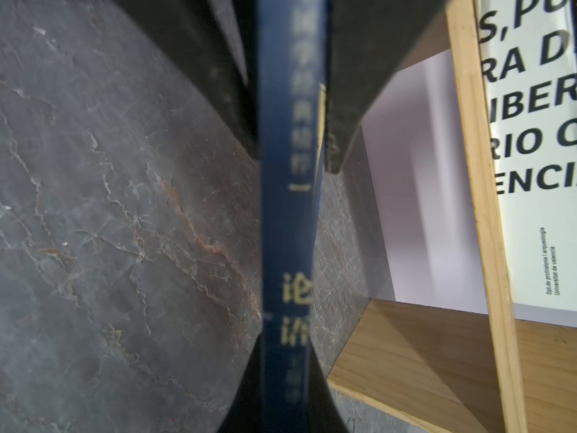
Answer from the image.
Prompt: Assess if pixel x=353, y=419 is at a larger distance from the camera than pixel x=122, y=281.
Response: yes

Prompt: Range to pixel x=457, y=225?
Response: Along the camera's viewing axis, pixel x=457, y=225 is 52.9 centimeters out.

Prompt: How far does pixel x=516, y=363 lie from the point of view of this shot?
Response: The camera is separated from pixel x=516, y=363 by 21.1 centimeters.

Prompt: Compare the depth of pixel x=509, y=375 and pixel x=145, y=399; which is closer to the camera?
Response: In the comparison between pixel x=509, y=375 and pixel x=145, y=399, the closer to the camera is pixel x=145, y=399.

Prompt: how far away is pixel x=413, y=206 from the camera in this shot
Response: The depth at pixel x=413, y=206 is 55.9 centimeters.

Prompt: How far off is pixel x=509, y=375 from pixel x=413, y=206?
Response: From pixel x=413, y=206 to pixel x=509, y=375 it is 38.5 centimeters.

